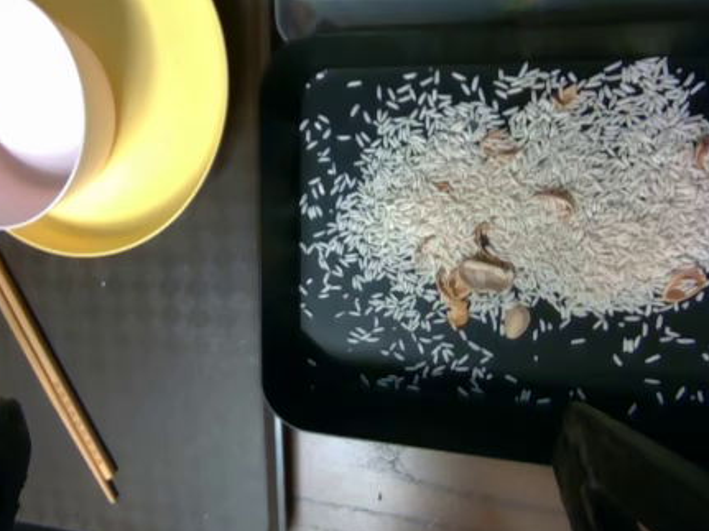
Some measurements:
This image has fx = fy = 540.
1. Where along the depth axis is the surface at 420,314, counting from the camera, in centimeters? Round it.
It's 28 centimeters away.
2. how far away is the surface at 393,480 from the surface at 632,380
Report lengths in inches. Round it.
Approximately 5 inches.
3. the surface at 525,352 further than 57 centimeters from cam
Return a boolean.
false
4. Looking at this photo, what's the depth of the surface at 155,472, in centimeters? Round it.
It's roughly 33 centimeters from the lens.
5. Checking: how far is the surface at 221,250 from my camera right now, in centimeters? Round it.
It's 29 centimeters away.
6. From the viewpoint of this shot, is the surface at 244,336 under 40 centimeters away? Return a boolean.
true
